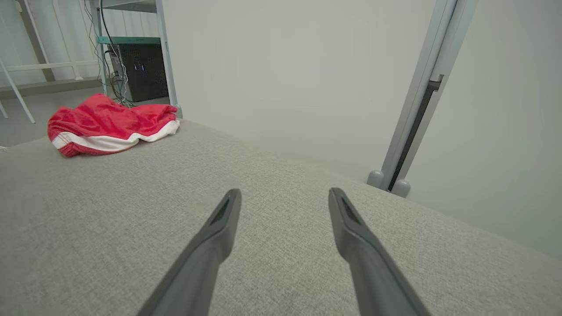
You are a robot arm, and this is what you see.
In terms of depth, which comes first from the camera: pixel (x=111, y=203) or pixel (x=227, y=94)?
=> The nearer one is pixel (x=111, y=203).
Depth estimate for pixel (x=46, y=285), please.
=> Estimated at 149 mm.
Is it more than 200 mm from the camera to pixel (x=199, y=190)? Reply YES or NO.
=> YES
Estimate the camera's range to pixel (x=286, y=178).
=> About 306 mm from the camera.
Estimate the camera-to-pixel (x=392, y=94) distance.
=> Somewhere near 570 mm.
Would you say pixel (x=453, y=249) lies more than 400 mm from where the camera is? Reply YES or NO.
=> NO
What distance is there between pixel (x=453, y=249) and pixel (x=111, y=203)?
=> Looks like 353 mm.
